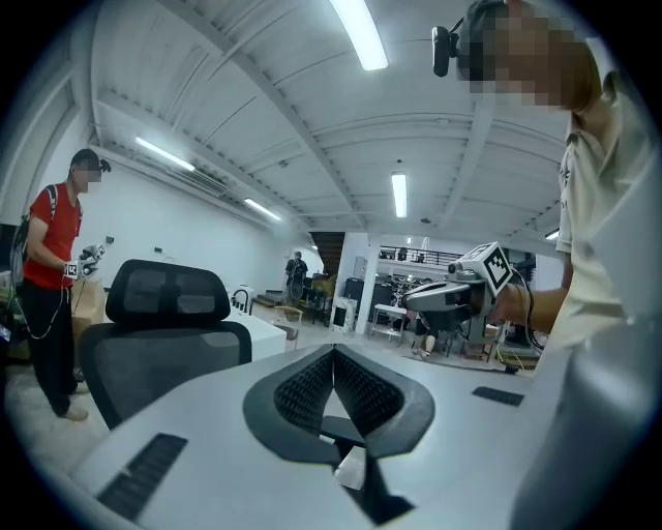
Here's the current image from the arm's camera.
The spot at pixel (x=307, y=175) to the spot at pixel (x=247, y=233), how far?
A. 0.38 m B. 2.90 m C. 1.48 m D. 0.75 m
B
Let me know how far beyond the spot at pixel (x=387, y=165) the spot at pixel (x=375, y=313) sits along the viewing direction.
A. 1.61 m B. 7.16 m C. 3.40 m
A
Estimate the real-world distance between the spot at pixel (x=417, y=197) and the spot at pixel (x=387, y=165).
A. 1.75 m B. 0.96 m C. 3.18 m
B
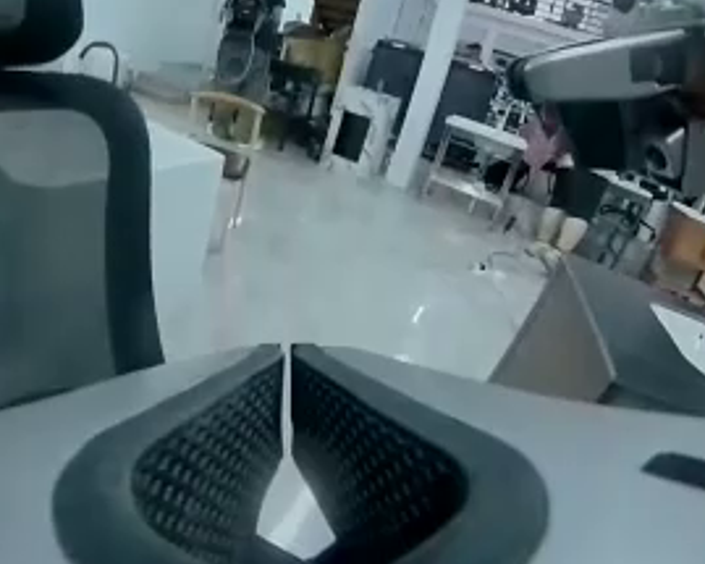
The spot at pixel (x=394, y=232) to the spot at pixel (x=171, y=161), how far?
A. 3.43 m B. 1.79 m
B
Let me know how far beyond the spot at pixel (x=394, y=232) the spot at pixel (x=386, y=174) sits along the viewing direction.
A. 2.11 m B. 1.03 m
B
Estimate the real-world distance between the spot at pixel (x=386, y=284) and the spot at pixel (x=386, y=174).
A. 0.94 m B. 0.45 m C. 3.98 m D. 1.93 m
D
